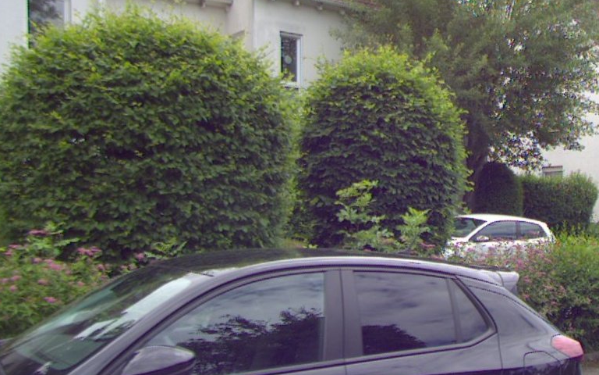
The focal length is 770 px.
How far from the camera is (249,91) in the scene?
769 cm

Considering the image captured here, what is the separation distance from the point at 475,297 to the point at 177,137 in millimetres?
4174

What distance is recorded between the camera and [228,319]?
4519mm

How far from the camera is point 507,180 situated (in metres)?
22.7

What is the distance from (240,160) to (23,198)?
1.94 m

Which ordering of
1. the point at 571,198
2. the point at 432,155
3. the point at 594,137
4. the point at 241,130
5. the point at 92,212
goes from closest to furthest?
1. the point at 92,212
2. the point at 241,130
3. the point at 432,155
4. the point at 571,198
5. the point at 594,137

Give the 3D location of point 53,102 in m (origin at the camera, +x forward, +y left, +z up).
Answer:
(7.06, 2.10, 0.69)

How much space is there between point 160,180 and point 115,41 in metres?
1.27

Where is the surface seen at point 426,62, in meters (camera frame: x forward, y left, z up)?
(10.24, -1.70, 1.59)

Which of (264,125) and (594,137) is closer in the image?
(264,125)

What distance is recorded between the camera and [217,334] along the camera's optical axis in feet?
14.7

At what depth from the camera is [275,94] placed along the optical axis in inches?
314

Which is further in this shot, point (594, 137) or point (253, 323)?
point (594, 137)

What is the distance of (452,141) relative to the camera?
33.1ft

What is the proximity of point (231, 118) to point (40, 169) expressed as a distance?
5.68ft

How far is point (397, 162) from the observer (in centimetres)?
935

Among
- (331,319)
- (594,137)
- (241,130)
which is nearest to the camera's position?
(331,319)

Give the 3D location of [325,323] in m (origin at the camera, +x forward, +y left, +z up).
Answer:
(3.27, -0.11, -0.56)

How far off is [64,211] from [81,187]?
0.27 metres

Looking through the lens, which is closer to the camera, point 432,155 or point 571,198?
point 432,155

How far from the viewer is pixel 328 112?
9548 mm

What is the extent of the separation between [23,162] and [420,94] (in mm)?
4731

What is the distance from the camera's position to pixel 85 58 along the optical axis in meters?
7.08
